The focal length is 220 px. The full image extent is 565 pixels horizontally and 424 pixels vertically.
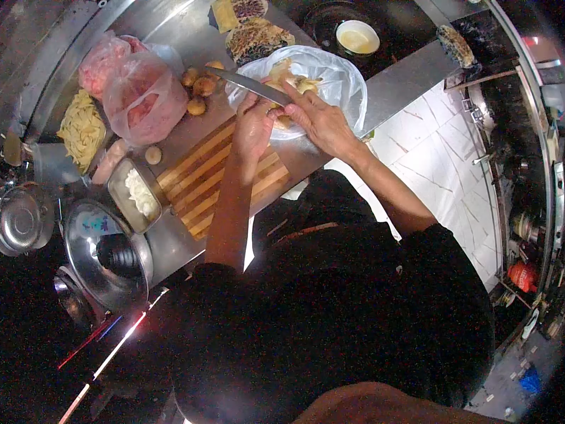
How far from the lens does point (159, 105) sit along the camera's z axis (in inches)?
13.68

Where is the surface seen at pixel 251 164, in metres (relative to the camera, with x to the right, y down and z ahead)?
(-0.050, -0.077, 0.343)

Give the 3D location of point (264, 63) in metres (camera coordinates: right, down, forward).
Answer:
(-0.034, -0.331, 0.401)

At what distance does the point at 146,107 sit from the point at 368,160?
42.1cm

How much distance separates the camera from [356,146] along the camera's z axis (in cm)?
31.6

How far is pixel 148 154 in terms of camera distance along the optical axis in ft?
1.60

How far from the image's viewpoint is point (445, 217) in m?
1.51

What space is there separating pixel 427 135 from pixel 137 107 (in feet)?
5.64

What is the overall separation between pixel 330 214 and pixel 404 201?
24.5cm

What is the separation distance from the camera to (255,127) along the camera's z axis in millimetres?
314

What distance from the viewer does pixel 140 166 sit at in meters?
0.50

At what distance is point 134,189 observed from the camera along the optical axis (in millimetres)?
508

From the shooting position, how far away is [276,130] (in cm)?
46.1

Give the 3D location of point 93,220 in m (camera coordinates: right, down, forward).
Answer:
(-0.559, 0.030, 0.461)

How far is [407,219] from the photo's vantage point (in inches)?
13.27
